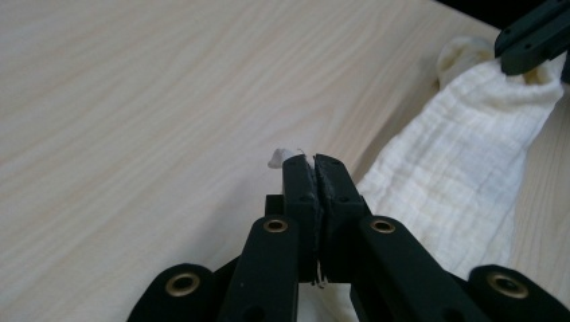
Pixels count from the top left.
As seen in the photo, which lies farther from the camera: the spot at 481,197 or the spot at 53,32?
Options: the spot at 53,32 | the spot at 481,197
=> the spot at 53,32
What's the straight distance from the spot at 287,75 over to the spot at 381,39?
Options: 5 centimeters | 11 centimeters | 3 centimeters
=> 11 centimeters
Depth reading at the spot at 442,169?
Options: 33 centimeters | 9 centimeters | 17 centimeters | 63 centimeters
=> 17 centimeters
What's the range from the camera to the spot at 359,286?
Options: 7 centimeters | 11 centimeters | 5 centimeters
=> 7 centimeters
